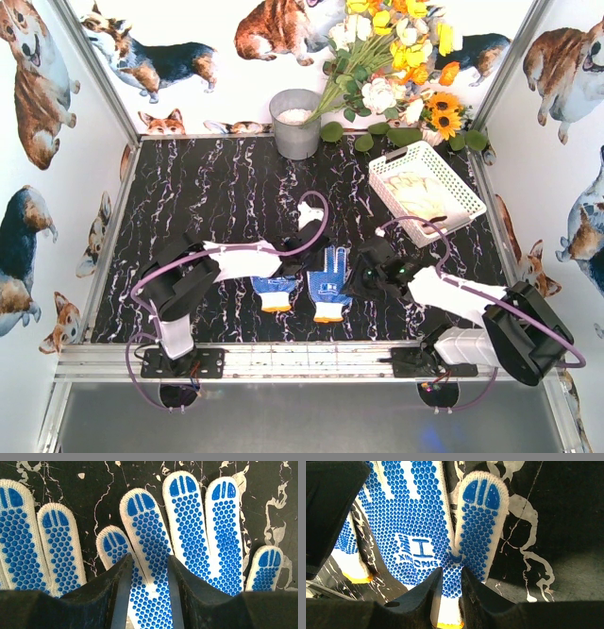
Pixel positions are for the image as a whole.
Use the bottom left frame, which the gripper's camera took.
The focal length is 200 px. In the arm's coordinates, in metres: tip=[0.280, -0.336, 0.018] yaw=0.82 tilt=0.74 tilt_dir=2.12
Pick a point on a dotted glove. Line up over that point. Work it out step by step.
Dotted glove: at (195, 527)
Spot straight below the gripper: (149, 558)
Offset right in the image ~ 0.036 m
Offset up in the image ~ 0.023 m
Image right, in the arm's axes = (cos(yaw), sin(yaw)) = (cos(0.82), sin(0.82)) = (0.682, 0.731)
Image up, in the arm's axes = (-sin(yaw), cos(yaw)) = (-0.731, 0.682)
Move = offset right * image right + offset up * image up = 0.036 * (0.682, 0.731) + 0.023 * (-0.731, 0.682) = (0.008, 0.042) m
New position = tip + move = (0.280, -0.336) + (0.008, 0.042) = (0.288, -0.294) m
Length of the move = sqrt(0.008**2 + 0.042**2) = 0.043 m
Already lined up (within 0.02 m)? 0.043 >= 0.02, so no
